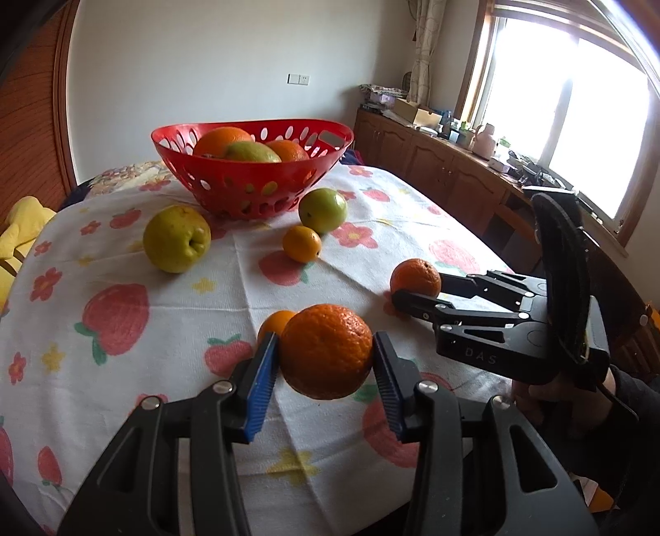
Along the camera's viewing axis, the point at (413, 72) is 1494 mm out.
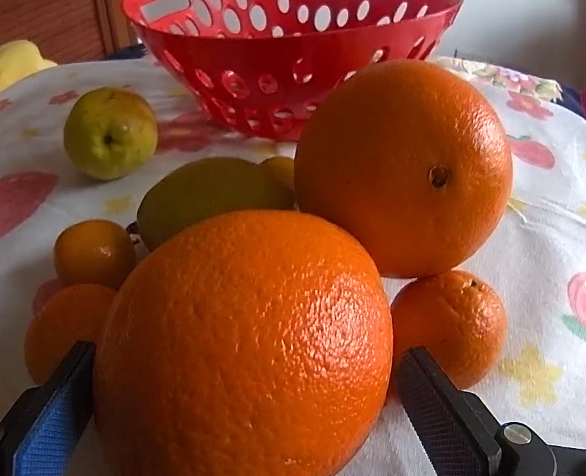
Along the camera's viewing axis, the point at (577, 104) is 1039 mm out.
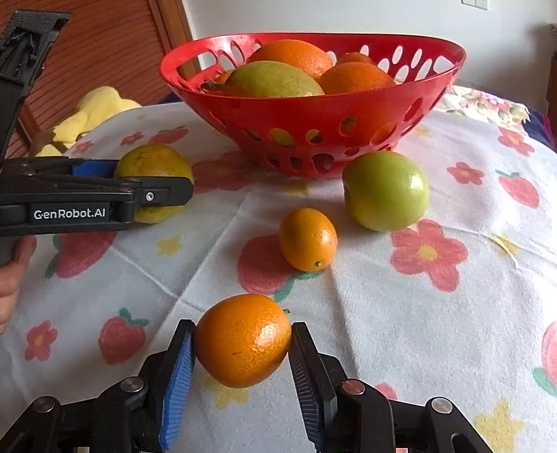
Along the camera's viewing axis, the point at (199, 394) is 126 mm out.
